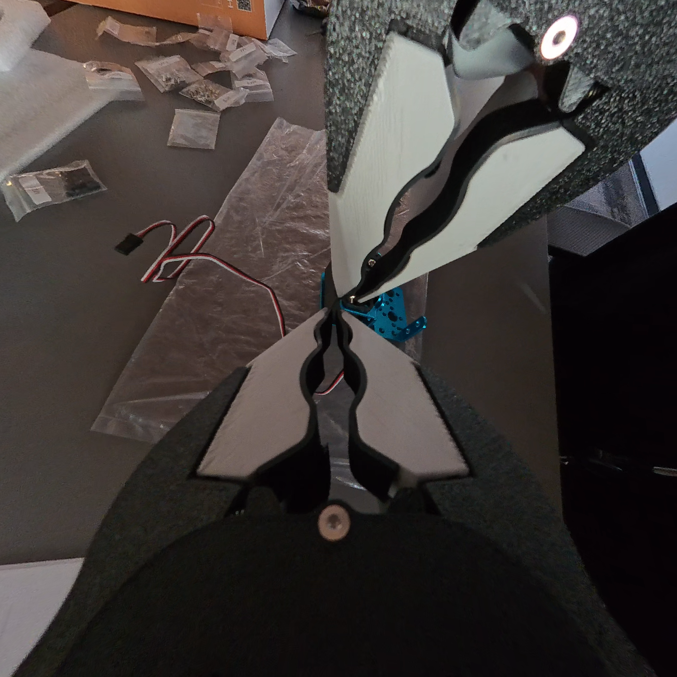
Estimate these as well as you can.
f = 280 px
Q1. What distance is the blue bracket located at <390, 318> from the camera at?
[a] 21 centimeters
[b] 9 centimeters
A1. a

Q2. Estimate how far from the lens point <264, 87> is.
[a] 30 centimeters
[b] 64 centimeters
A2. a

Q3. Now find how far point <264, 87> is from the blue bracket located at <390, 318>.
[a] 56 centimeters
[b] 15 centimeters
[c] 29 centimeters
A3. c

